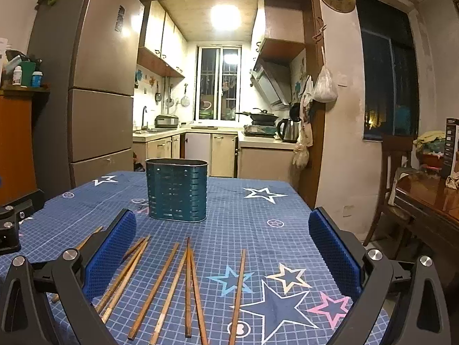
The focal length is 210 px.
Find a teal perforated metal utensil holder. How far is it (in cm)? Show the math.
Location: (176, 183)
Edge pixels: (147, 189), (206, 191)
Size in the image = sqrt((206 - 147)^2 + (191 - 189)^2) = 59 px
Real size ≈ 14.1 cm
Depth = focal length * real size / size in the image = 210 * 14.1 / 59 = 50.2 cm
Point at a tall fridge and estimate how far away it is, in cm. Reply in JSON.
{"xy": [84, 37], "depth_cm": 77.0}
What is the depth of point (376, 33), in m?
1.300
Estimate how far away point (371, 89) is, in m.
1.346
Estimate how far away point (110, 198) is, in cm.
57.4
